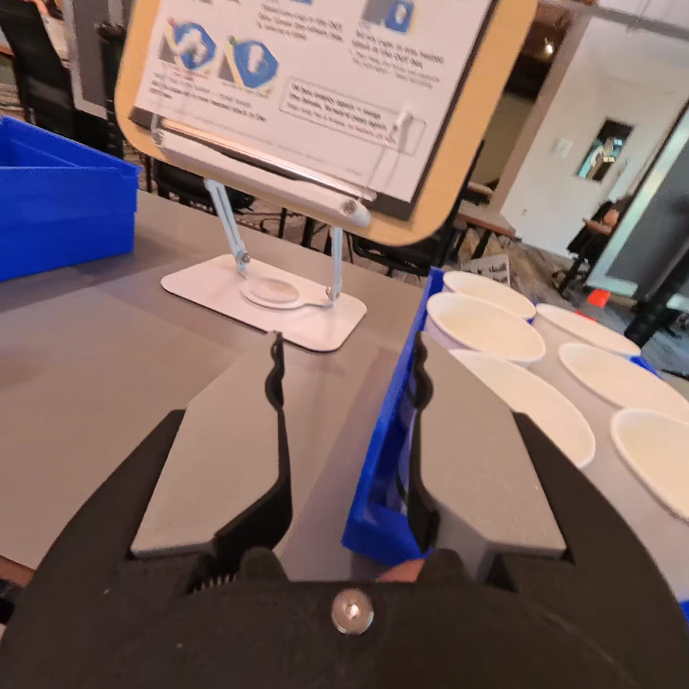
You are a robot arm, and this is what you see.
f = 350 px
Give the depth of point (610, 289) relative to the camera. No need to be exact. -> 62 cm or so.
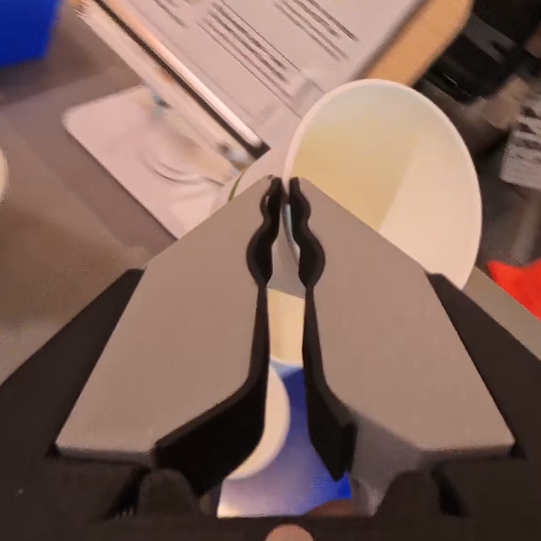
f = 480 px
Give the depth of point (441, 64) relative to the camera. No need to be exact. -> 181 cm or so.
